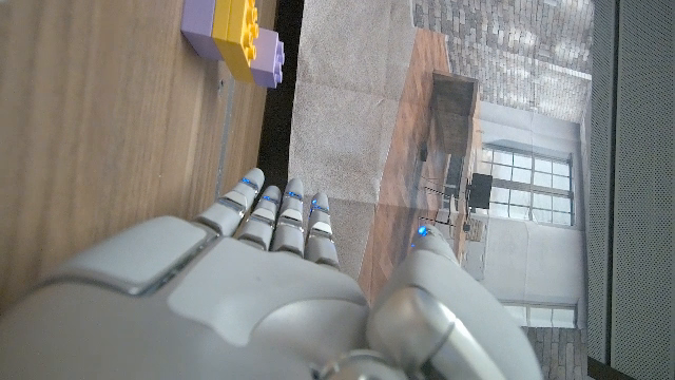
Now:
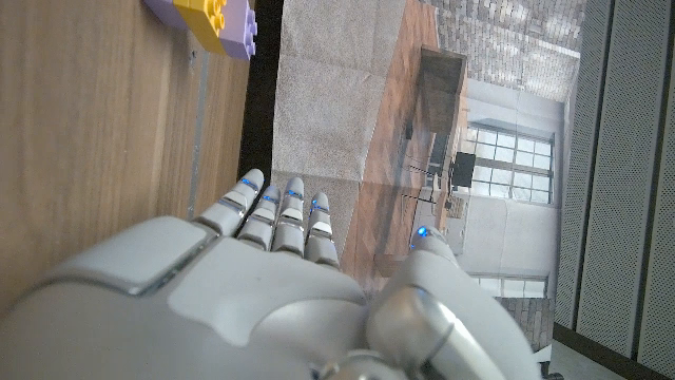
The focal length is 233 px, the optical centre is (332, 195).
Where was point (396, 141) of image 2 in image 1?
[410, 163]
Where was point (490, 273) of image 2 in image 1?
[515, 301]
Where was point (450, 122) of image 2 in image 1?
[465, 144]
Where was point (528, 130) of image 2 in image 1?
[545, 151]
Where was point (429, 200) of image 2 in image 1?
[447, 222]
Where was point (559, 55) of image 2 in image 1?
[570, 77]
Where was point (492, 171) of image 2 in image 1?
[509, 192]
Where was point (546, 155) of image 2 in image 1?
[565, 176]
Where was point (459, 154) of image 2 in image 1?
[475, 175]
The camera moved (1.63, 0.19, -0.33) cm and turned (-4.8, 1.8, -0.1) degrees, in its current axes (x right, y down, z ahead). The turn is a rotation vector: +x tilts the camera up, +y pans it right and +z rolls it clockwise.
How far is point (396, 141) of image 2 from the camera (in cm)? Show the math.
In image 1: (410, 163)
Lens distortion: small
Without the rotation = (410, 163) rotated by (4.8, -1.8, 0.1) degrees = (403, 143)
Parallax in x = 403 - 396 = 7 px, too small to triangulate
Depth by eye ~ 53.6 cm
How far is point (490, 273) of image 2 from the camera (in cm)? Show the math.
In image 1: (515, 301)
Lens distortion: small, but non-square pixels can throw off triangulation
Depth by eye ~ 60.7 cm
